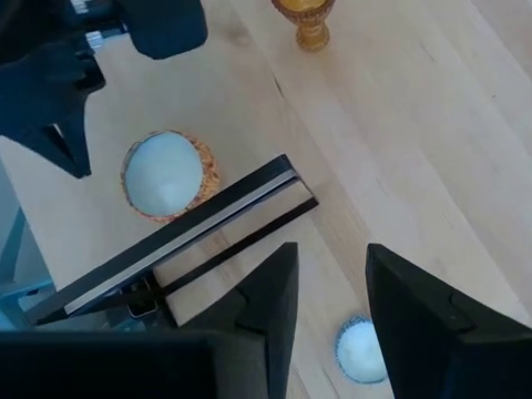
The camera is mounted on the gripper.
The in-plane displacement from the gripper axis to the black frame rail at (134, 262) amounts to 4.6in to the left and 2.4in down.
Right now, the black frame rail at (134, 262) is 6.6in from the gripper tips.
